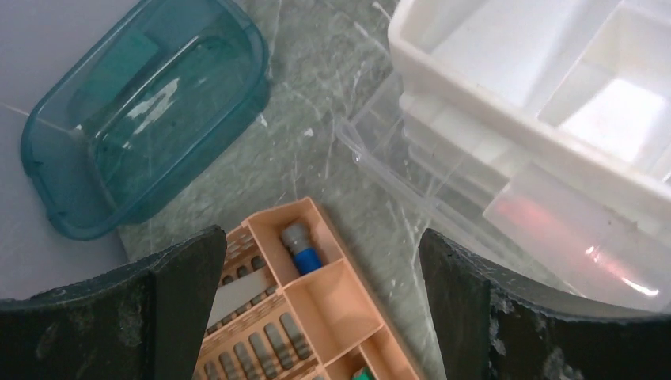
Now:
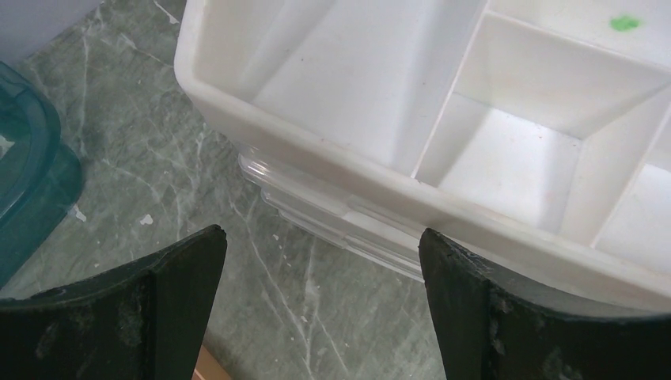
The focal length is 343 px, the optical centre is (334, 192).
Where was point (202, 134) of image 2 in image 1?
[359, 72]
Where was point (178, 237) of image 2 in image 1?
[330, 149]
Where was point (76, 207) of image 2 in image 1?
[262, 115]
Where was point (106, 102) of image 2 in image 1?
[290, 39]
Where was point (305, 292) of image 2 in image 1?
[420, 210]
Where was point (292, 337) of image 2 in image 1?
[404, 240]
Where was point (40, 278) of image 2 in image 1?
[235, 161]
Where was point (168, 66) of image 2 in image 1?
[340, 14]
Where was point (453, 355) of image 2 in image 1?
on the gripper
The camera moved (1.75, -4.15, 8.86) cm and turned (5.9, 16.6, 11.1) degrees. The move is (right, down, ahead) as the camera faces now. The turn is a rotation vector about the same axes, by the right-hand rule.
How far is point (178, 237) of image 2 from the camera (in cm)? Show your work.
In image 1: (330, 149)
Lens distortion: small
Without the rotation = (330, 149) rotated by (-5.9, -16.6, -11.1) degrees = (223, 195)
Parallax in x = 223 - 178 = 45 px
Pixels from centre = 223 - 334 = -111 px
Depth = (focal length * move right - pixels from centre * move ahead) / parallax = (343 * 1.75 - (-111) * 8.86) / 45 = (600.25 - (-983.46)) / 45 = 1583.71 / 45 = 35.2 cm
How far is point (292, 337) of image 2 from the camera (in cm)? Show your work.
In image 1: (404, 240)
Lens distortion: small
Without the rotation = (404, 240) rotated by (-5.9, -16.6, -11.1) degrees = (316, 270)
Parallax in y = 270 - 337 = -67 px
Pixels from centre = 270 - 192 = 78 px
Depth = (focal length * move down - pixels from centre * move ahead) / parallax = (343 * (-4.15) - 78 * 8.86) / (-67) = (-1423.45 - 691.08) / (-67) = -2114.53 / (-67) = 31.6 cm
